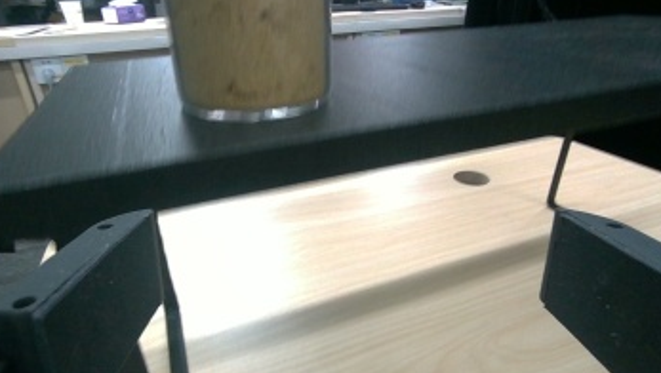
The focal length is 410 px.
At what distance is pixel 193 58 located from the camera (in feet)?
0.541

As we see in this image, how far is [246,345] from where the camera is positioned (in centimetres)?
28.2

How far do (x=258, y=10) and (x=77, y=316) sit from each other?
0.413ft

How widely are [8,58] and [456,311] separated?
1.543 meters

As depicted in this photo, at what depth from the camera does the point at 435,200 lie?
0.463 metres

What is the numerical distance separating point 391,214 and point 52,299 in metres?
0.394

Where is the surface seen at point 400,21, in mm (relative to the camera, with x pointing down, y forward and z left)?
(-652, 1648, -277)

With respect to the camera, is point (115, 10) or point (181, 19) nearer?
point (181, 19)

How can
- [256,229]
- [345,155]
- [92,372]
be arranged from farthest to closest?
[256,229] → [345,155] → [92,372]

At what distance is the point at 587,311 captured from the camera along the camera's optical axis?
8.8 centimetres

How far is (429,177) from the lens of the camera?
1.701 ft

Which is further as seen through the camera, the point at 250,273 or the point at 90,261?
the point at 250,273

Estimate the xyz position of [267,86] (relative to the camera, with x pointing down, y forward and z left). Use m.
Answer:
(-0.040, 0.166, 0.025)

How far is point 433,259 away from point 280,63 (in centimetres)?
25.6

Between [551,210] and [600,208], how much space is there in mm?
52

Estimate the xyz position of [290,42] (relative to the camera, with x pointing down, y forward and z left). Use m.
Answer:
(-0.057, 0.163, 0.016)

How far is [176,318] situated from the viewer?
30.4 cm

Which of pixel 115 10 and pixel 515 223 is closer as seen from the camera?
pixel 515 223

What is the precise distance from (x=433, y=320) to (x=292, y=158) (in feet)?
0.679

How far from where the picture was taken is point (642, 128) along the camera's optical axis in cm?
111.3

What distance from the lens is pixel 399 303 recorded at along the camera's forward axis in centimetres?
31.8

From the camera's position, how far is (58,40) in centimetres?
128.3

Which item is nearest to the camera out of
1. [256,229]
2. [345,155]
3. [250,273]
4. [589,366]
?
[345,155]
